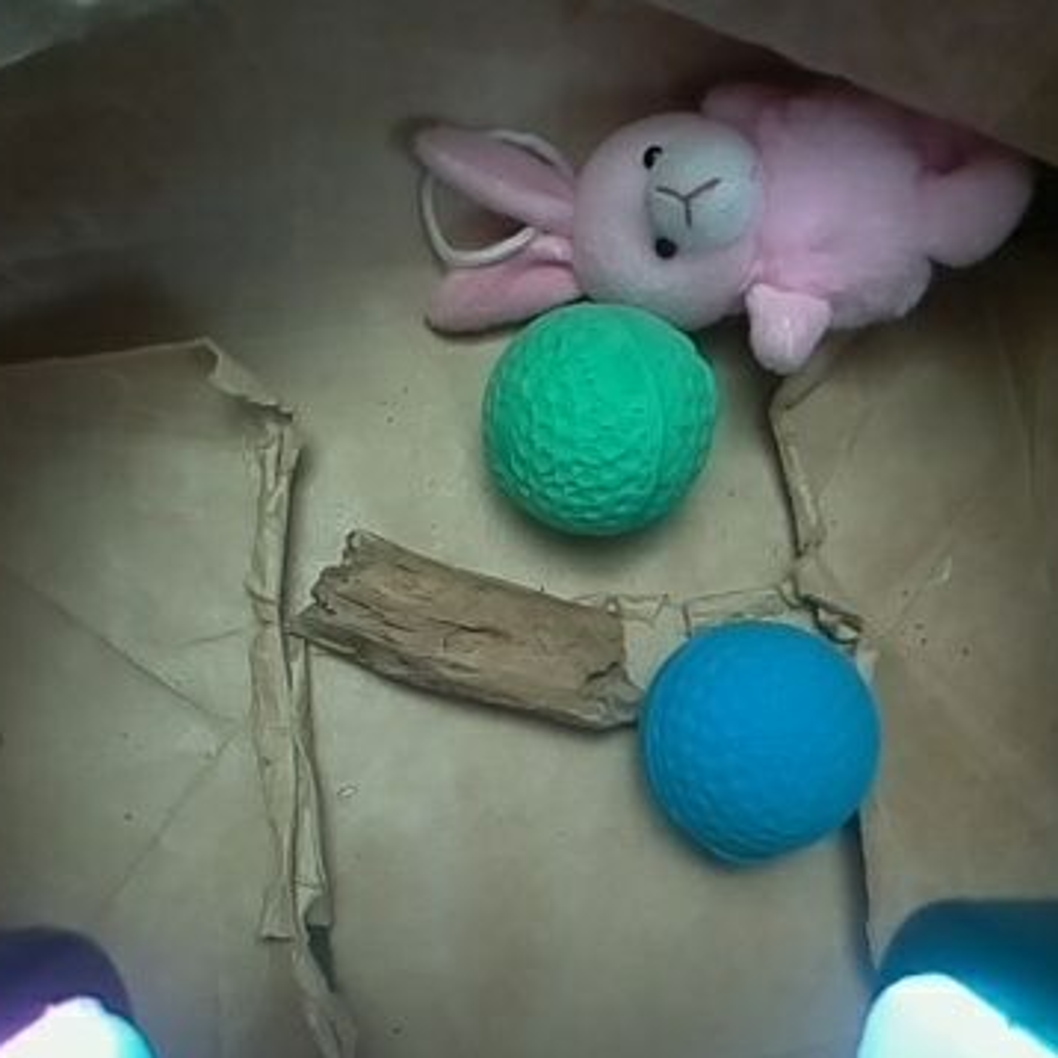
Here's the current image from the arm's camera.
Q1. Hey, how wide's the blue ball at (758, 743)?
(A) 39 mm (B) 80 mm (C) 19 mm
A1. (A)

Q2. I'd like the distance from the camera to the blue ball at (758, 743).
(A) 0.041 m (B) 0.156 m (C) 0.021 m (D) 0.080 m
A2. (B)

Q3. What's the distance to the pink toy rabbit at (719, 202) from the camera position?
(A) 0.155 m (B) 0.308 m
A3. (A)

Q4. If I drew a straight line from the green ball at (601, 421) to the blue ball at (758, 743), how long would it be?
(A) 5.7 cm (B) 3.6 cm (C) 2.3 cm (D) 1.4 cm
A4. (A)

